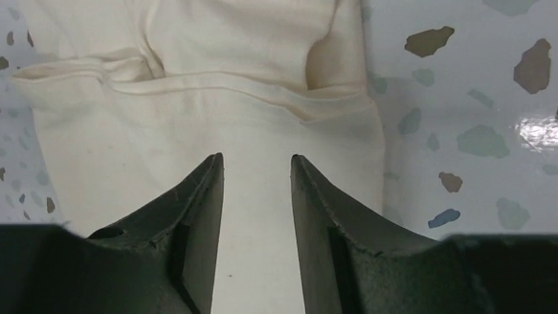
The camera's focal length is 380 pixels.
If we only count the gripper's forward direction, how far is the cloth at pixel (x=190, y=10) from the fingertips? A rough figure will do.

4 in

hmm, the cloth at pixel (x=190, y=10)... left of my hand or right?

Left

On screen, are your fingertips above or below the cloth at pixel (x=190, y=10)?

Below

